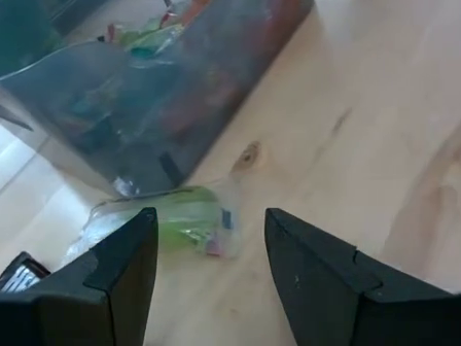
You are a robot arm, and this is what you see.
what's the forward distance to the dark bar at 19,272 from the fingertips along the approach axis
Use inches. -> 1.0
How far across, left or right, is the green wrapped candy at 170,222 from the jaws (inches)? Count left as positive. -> 0.6
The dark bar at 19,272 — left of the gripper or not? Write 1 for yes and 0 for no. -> 1
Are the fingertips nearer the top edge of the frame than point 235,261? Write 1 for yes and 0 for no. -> 1
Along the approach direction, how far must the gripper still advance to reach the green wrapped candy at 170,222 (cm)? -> 2.1
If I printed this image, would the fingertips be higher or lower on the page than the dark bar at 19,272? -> higher
